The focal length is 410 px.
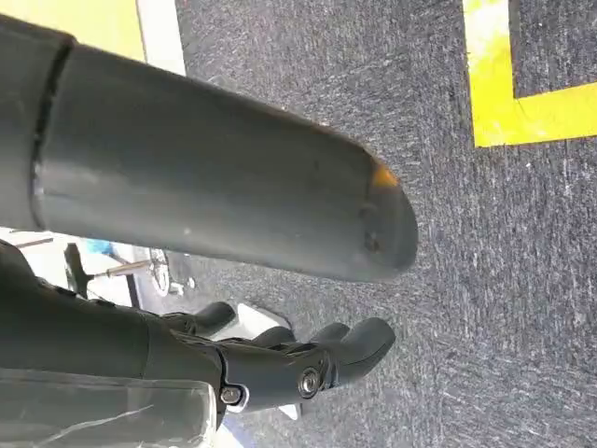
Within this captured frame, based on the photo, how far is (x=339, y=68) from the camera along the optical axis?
78.2 cm

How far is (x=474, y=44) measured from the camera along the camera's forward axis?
57.6 cm

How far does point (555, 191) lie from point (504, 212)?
0.238ft

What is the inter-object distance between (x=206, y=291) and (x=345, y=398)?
749mm

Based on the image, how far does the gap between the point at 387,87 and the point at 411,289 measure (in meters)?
0.368

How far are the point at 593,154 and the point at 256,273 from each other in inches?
34.83

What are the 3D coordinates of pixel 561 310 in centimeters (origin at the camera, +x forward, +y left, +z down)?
(56.7, -35.7, 11.8)

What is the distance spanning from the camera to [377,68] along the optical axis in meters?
0.714

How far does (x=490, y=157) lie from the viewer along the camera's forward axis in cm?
59.4

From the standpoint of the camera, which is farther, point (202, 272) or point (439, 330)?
point (202, 272)

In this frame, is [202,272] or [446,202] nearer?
[446,202]

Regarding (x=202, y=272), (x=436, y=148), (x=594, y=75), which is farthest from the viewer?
(x=202, y=272)

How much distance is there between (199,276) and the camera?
62.14 inches

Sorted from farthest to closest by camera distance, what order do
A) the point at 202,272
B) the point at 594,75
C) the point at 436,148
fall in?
1. the point at 202,272
2. the point at 436,148
3. the point at 594,75

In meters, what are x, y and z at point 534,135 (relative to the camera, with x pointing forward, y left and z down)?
(0.543, -0.306, -0.115)

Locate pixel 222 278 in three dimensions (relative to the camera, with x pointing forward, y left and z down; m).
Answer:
(1.407, 0.269, 0.192)

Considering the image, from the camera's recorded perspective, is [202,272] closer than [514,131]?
No

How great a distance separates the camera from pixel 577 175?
0.515 m

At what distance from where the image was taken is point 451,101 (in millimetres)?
620

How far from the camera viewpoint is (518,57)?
53.6 centimetres

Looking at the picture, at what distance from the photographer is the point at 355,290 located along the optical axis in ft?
2.915

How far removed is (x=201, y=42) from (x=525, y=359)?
3.584 feet

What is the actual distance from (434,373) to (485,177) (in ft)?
1.260
